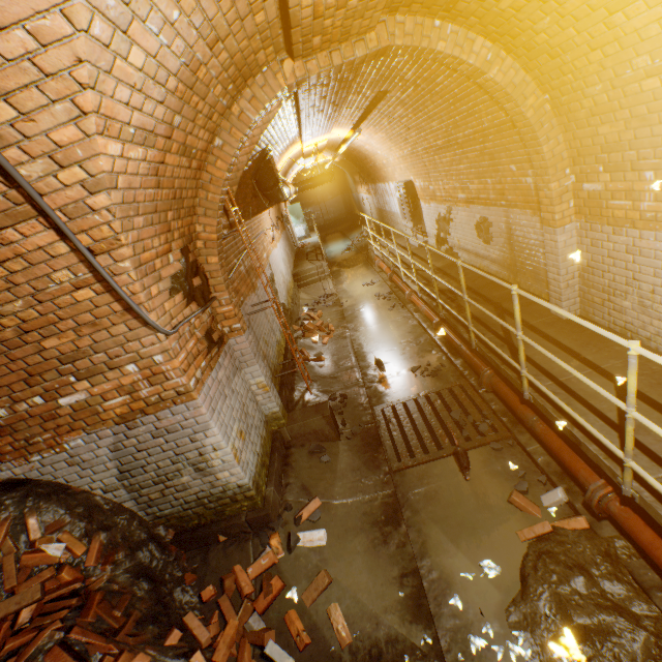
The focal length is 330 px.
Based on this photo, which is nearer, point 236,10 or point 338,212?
point 236,10

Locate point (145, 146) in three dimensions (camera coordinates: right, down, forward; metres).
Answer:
(-1.22, -1.21, 2.18)

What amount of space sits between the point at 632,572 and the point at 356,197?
74.5 ft

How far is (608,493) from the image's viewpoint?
2854 millimetres

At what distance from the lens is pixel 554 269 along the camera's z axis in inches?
171

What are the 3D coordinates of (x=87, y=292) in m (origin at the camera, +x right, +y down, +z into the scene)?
(-1.81, -0.29, 2.46)

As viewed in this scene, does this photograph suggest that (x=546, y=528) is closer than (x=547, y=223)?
Yes

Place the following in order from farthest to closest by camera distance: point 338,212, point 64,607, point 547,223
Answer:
point 338,212 → point 547,223 → point 64,607

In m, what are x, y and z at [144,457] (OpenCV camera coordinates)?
(-1.90, 1.29, 3.37)

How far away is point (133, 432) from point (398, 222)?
12.0m

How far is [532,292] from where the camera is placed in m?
5.46

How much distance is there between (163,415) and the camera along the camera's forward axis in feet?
10.4

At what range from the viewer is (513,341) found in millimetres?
4465

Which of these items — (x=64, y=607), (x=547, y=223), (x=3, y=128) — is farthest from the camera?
(x=547, y=223)

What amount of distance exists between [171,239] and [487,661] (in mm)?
4408

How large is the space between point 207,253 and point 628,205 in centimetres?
442

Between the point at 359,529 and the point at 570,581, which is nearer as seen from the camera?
the point at 570,581

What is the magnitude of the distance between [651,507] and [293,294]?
32.5 ft

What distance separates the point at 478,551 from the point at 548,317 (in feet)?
10.6

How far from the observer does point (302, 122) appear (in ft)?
20.1

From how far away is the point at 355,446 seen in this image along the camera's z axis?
490 centimetres

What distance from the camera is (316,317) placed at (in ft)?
31.8

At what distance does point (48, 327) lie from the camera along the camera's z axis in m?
2.61
